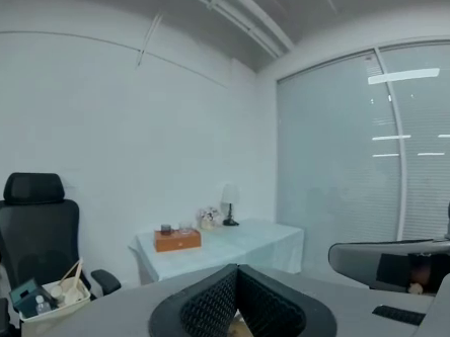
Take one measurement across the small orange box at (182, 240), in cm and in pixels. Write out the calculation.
Physical size ≈ 24.8 cm
Endpoints: (154, 241), (201, 240)
Size in pixels = √((201 - 154)² + (241 - 240)²) = 47 px
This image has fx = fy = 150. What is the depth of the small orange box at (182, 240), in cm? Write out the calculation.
Distance = focal length · physical size / size in pixels = 150 · 24.8 / 47 = 79.1 cm
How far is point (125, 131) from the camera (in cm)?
85.3
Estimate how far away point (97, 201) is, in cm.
76.5
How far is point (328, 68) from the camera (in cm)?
109.5
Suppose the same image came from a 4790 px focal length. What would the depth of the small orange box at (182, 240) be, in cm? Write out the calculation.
Distance = focal length · physical size / size in pixels = 4790 · 24.8 / 47 = 2527.5 cm
